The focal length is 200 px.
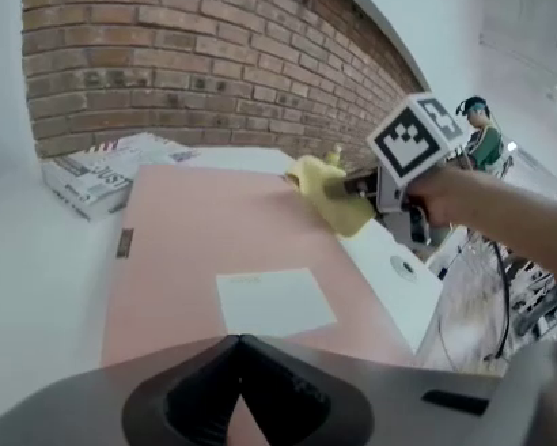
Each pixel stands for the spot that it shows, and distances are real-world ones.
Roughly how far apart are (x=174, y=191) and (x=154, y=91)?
48.4 cm

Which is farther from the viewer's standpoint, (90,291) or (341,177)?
(341,177)

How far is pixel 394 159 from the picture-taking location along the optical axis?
0.651 ft

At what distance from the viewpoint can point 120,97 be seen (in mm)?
416

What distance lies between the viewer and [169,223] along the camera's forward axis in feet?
0.585

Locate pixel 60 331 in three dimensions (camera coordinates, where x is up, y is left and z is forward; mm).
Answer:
(-94, 184, 102)

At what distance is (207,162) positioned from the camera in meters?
0.427

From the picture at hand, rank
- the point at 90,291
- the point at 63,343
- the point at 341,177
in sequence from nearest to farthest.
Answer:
the point at 63,343, the point at 90,291, the point at 341,177

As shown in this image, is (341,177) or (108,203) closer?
(108,203)

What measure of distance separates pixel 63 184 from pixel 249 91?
674mm

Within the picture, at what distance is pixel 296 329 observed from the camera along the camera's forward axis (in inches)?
5.68

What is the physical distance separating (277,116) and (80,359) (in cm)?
93.7

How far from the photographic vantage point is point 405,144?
18.4cm

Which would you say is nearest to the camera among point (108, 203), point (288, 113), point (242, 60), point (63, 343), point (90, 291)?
point (63, 343)

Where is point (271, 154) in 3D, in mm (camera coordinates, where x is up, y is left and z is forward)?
(207, 19, 612)

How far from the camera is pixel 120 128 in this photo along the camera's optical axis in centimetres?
46.4

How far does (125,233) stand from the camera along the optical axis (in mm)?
150

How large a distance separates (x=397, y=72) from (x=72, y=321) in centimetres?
184.2

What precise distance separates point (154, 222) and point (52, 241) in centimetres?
15.2

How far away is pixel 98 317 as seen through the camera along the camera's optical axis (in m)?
0.130

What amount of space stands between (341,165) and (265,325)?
1.453 metres

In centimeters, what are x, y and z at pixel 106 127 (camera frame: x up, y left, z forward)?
(28.8, 46.9, 43.3)

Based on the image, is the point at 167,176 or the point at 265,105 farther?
the point at 265,105
